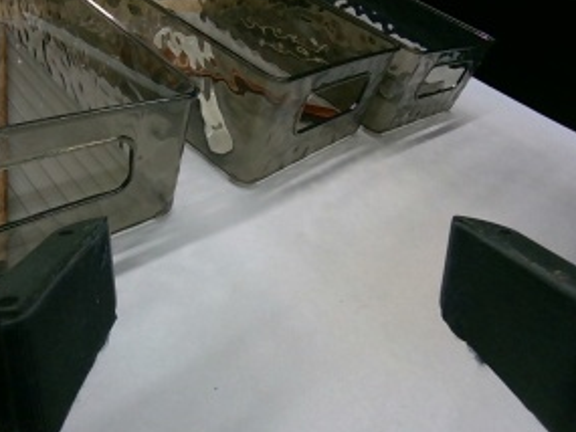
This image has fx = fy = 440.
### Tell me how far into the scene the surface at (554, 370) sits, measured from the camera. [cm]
7.4 centimetres

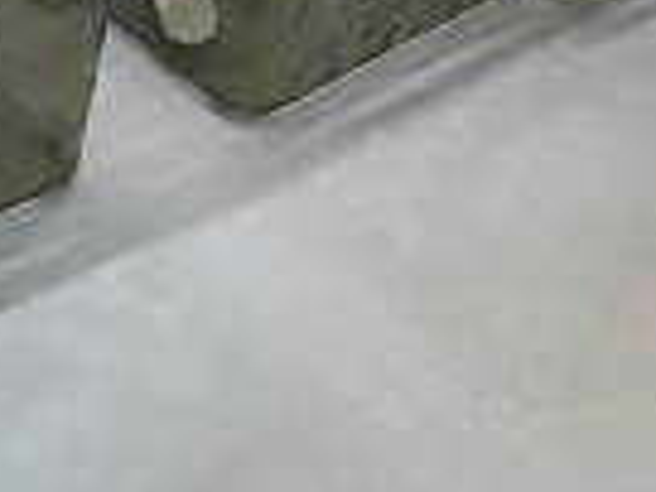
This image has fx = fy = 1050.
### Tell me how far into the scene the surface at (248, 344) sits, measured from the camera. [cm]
23.1 centimetres

